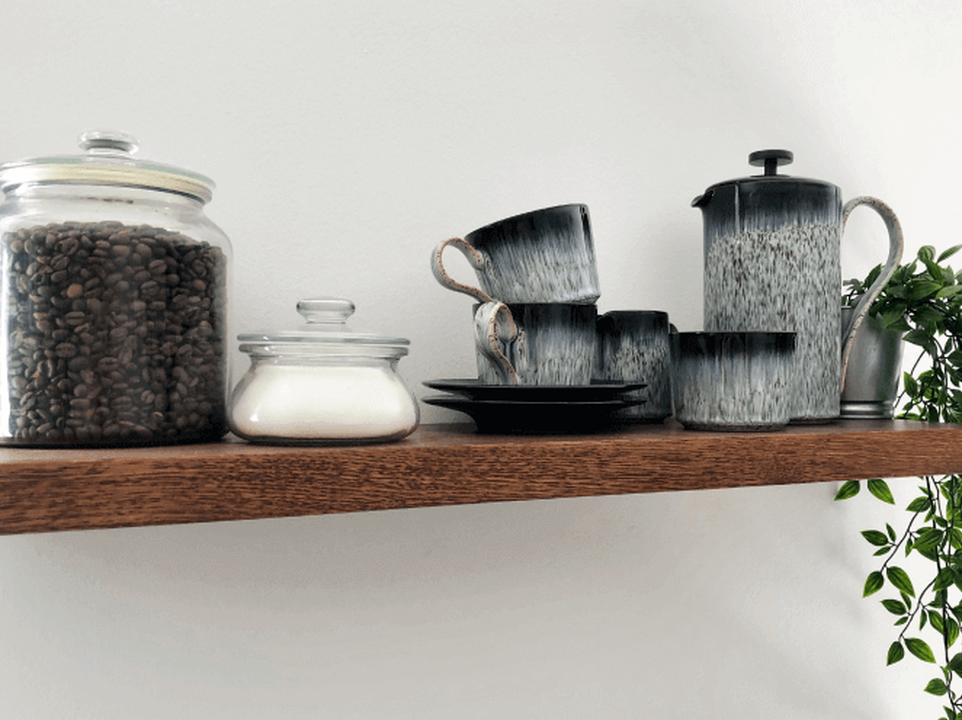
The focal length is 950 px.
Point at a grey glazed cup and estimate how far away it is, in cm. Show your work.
Pixel: (528, 259)
Opposite edges: (430, 267), (593, 253)
Apparent size = sqrt((593 - 430)^2 + (267 - 253)^2) = 164 px
True size ≈ 12.9 cm
Depth = focal length * true size / apparent size = 950 * 12.9 / 164 = 74.7 cm
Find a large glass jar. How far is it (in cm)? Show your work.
Pixel: (99, 304)
Opposite edges: (99, 446), (102, 132)
Apparent size = sqrt((102 - 99)^2 + (446 - 132)^2) = 314 px
True size ≈ 19.6 cm
Depth = focal length * true size / apparent size = 950 * 19.6 / 314 = 59.3 cm
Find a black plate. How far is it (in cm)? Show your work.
Pixel: (538, 392)
Opposite edges: (422, 383), (643, 386)
Apparent size = sqrt((643 - 422)^2 + (386 - 383)^2) = 221 px
True size ≈ 16.2 cm
Depth = focal length * true size / apparent size = 950 * 16.2 / 221 = 69.6 cm
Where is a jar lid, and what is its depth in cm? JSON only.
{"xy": [103, 167], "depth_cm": 60.8}
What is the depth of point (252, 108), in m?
0.797
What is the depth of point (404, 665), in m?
0.842
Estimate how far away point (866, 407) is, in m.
0.894
